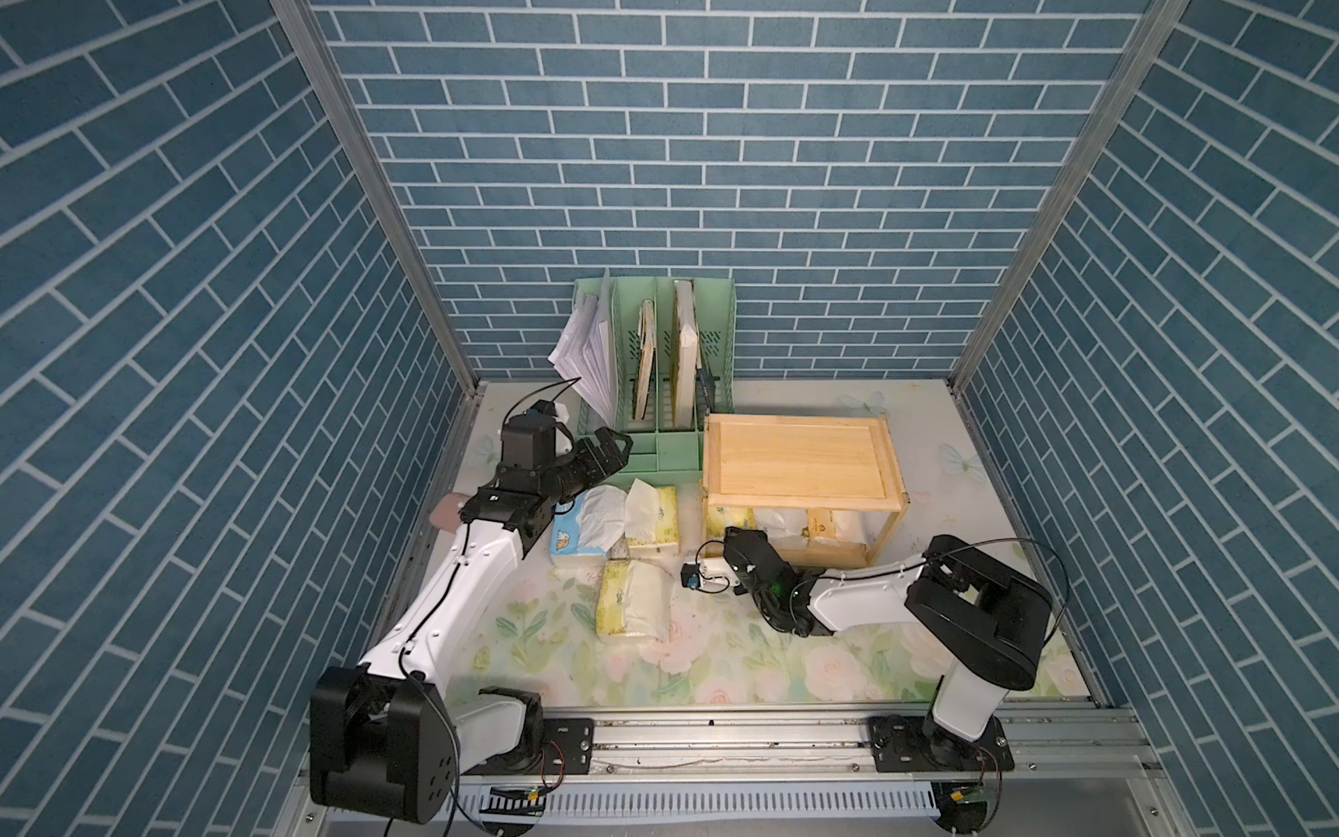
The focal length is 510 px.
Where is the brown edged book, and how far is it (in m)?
(648, 351), 1.011 m
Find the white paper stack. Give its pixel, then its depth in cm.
(584, 351), 92.3 cm
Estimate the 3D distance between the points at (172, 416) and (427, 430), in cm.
54.2
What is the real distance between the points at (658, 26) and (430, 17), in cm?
32.2
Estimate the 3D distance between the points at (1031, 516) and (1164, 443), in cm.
33.7
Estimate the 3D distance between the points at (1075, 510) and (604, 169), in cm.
101.5
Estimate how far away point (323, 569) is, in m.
0.78
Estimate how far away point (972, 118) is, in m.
0.83
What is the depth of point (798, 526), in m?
0.91
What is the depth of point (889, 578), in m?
0.56
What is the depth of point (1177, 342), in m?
0.71
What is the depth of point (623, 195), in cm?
92.3
